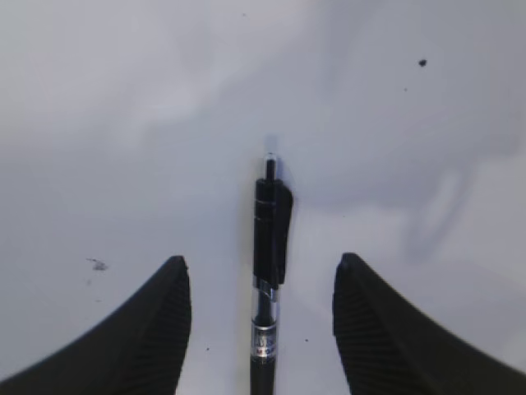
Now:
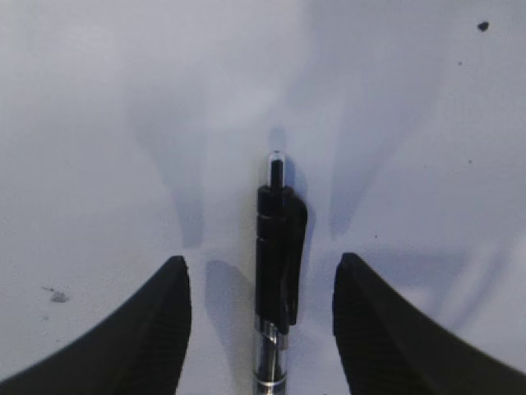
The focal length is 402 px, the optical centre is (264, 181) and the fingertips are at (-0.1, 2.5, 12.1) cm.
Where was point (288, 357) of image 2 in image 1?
[279, 307]
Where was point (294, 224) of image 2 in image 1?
[283, 206]
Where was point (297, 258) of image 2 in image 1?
[285, 232]
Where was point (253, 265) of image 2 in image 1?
[251, 237]
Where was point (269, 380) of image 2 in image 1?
[264, 325]
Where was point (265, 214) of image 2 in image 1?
[261, 200]
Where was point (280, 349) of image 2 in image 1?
[272, 301]
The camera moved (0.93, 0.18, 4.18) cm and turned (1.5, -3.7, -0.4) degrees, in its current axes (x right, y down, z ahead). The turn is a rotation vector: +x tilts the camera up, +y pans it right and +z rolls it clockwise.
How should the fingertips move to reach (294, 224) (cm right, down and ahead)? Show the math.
Same point in image 1: (283, 206)
Lens distortion: small
Without the rotation = (283, 206) rotated by (-1.5, 3.7, 0.4) degrees = (309, 217)
Parallax in x = 309 - 294 = 15 px
Pixels from centre = 309 - 264 = 45 px
Depth = (focal length × move right - pixels from centre × move ahead) / parallax = (402 × 0.93 - 45 × 4.18) / 15 = (373.86 - 188.1) / 15 = 185.76 / 15 = 12.4 cm
Right of the camera = (x - centre x) × depth / focal length = (294 - 264) × 12.4 / 402 = 0.9 cm
Down from the camera = (y - centre y) × depth / focal length = (224 - 181) × 12.4 / 402 = 1.3 cm
From the fingertips = (right, down, depth) - fingertips = (0.9, 1.3, 12.4) - (-0.1, 2.5, 12.1) = (1.0, -1.2, 0.3) cm
Between the fingers? maybe
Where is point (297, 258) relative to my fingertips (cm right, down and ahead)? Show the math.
Same point in image 1: (285, 232)
Lens distortion: small
Without the rotation = (285, 232) rotated by (-1.5, 3.7, 0.4) degrees = (311, 243)
Parallax in y = 243 - 258 = -15 px
Pixels from centre = 243 - 181 = 62 px
Depth = (focal length × move down - pixels from centre × move ahead) / parallax = (402 × 0.18 - 62 × 4.18) / (-15) = (72.36 - 259.16) / (-15) = -186.8 / (-15) = 12.5 cm
Right of the camera = (x - centre x) × depth / focal length = (297 - 264) × 12.5 / 402 = 1.0 cm
Down from the camera = (y - centre y) × depth / focal length = (258 - 181) × 12.5 / 402 = 2.4 cm
From the fingertips = (right, down, depth) - fingertips = (1.0, 2.4, 12.5) - (-0.1, 2.5, 12.1) = (1.1, -0.1, 0.4) cm
Between the fingers? yes
